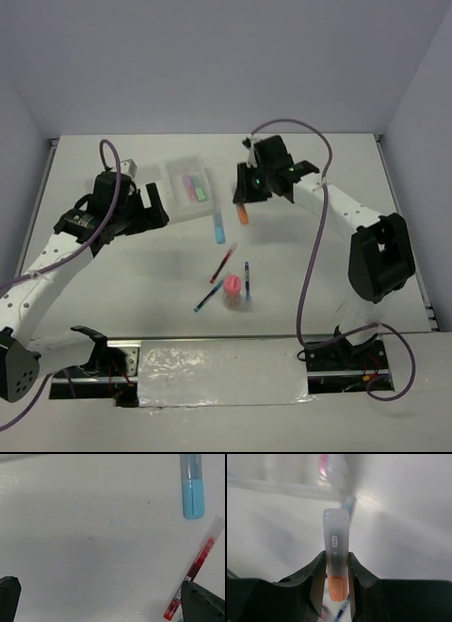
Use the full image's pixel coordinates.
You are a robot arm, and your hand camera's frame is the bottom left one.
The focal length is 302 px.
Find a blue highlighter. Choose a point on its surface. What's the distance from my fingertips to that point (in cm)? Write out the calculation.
Where the fingertips would meet: at (97, 585), depth ≈ 14.9 cm
Blue highlighter: at (193, 472), depth ≈ 33.8 cm
Forward = object depth − fingertip depth = 33.8 − 14.9 = 18.9 cm
Right of the fingertips ≈ 10.0 cm
Down from the fingertips ≈ -10.7 cm
Straight-line distance = √(forward² + right² + down²) = √(18.9² + 10.0² + (-10.7)²) = 23.9 cm
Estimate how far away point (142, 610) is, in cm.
35.4
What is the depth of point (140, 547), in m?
0.342
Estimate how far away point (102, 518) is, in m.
0.322
